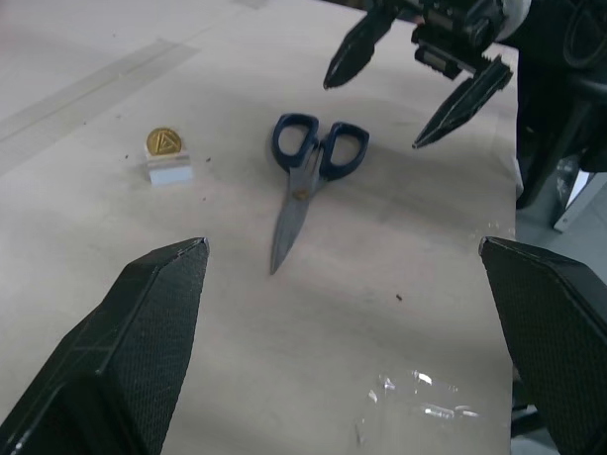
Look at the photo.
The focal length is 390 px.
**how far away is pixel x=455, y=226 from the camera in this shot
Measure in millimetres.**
It's roughly 279 millimetres from the lens.

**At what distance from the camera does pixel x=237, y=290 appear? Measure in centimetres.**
It's 22.3 centimetres away.

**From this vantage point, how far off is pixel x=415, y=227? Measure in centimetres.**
Looks like 27.4 centimetres.

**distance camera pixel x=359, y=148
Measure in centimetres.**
Somewhere near 33.1 centimetres.

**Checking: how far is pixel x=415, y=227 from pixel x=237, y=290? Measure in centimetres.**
Looks like 13.2 centimetres.

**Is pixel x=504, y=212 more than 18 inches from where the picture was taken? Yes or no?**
No.

